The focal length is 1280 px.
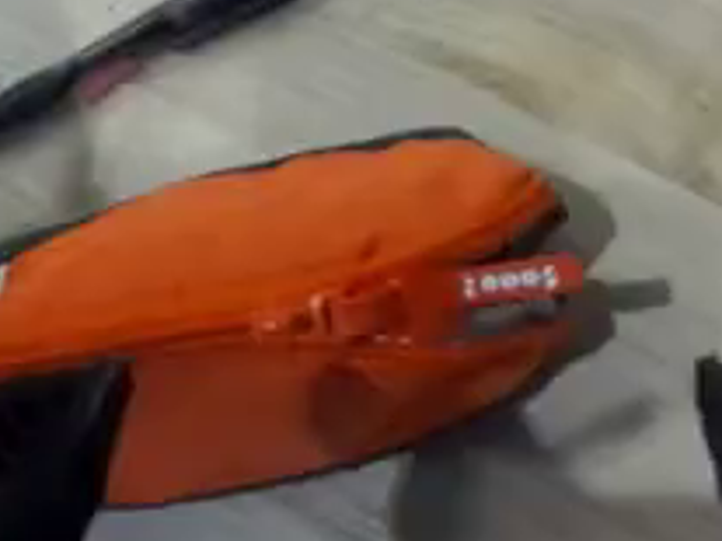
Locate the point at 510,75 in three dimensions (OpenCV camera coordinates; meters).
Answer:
(0.043, -0.056, 0.367)

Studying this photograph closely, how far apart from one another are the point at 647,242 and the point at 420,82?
8.1 centimetres

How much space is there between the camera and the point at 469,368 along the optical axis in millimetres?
303

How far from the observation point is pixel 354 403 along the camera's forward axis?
12.09 inches

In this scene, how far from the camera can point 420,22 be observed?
0.375 m

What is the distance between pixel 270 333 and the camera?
11.09 inches

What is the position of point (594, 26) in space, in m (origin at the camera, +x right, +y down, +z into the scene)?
(0.067, -0.069, 0.361)

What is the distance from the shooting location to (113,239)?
31.7cm

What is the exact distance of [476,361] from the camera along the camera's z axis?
29.9 cm

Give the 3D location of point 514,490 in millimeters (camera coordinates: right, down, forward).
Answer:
(43, 62, 359)

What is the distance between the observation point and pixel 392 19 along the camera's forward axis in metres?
0.378

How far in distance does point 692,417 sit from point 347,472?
0.328ft

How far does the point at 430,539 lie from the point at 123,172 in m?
0.146

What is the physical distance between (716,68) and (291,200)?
0.423ft

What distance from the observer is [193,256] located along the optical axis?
0.976ft

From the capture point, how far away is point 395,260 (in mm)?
282

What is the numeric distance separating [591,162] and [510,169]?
5.8 centimetres
